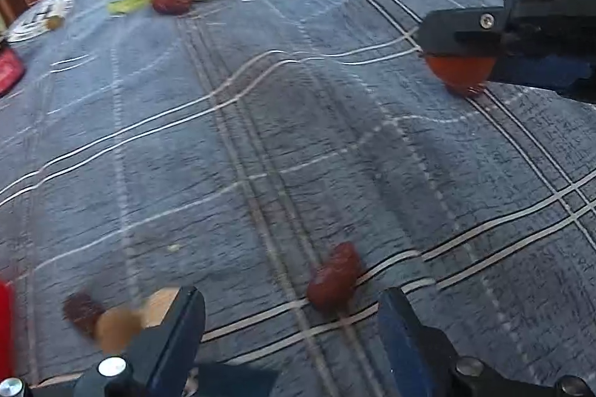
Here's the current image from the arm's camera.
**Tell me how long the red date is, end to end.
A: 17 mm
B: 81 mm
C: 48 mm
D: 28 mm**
D

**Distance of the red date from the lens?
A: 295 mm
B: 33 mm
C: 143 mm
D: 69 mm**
C

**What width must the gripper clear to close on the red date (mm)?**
17 mm

